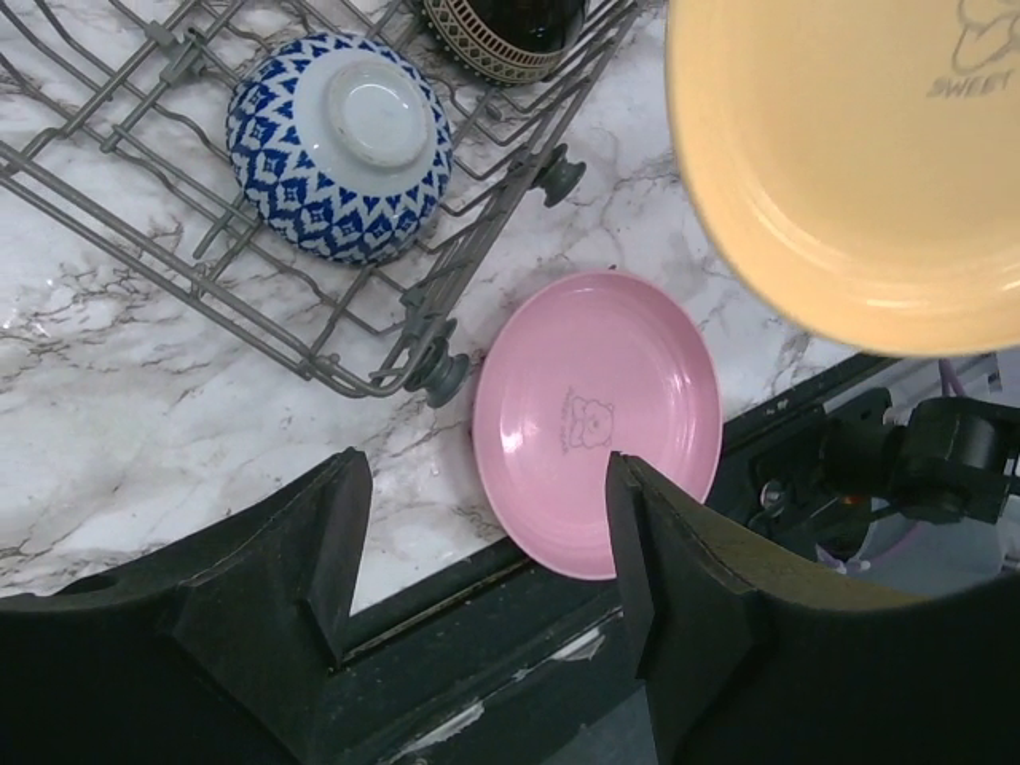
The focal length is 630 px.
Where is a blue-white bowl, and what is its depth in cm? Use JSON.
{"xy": [338, 128], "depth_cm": 27.4}
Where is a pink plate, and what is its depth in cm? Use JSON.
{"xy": [596, 370], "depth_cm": 42.4}
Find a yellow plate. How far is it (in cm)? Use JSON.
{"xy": [848, 128], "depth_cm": 18.0}
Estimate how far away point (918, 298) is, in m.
0.202
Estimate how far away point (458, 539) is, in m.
0.381
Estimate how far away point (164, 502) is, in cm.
30.3
